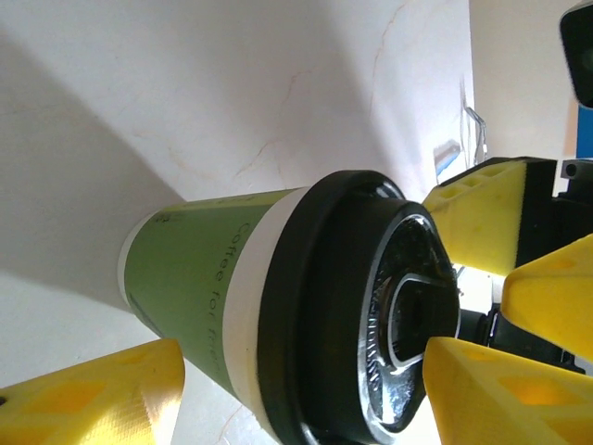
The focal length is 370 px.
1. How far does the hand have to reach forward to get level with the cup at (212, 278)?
0.019 m
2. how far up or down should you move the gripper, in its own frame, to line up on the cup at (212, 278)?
0.011 m up
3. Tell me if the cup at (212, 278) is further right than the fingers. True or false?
False
